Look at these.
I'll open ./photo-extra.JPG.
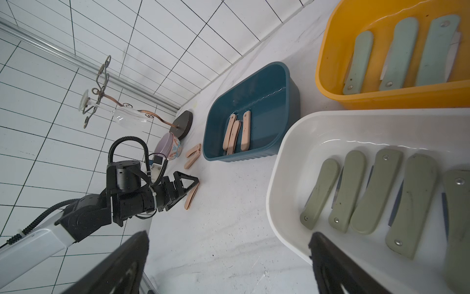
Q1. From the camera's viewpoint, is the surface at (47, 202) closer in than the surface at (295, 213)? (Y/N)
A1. N

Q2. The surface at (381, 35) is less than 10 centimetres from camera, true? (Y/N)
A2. N

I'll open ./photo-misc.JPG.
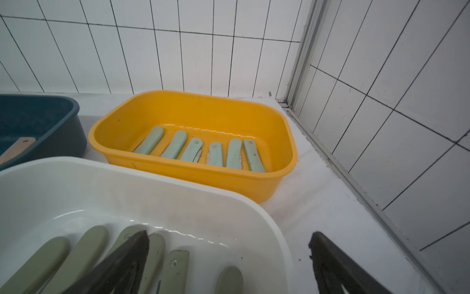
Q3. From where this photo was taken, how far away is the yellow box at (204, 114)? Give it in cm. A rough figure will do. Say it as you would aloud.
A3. Thirty centimetres

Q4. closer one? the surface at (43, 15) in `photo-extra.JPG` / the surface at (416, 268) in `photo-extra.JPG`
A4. The surface at (416, 268) in `photo-extra.JPG`

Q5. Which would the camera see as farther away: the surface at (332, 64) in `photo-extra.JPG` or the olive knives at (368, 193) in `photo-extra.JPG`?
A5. The surface at (332, 64) in `photo-extra.JPG`

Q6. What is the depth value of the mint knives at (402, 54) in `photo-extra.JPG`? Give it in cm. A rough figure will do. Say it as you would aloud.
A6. Twenty-one centimetres

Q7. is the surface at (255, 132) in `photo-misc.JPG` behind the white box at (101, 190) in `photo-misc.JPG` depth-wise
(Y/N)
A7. Y

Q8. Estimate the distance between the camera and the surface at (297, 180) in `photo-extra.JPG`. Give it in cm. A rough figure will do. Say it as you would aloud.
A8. Twenty-six centimetres

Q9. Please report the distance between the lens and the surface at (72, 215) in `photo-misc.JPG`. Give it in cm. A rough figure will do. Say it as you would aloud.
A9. Seventeen centimetres

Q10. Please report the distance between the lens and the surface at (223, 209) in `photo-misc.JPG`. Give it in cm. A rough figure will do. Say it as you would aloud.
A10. Fifteen centimetres

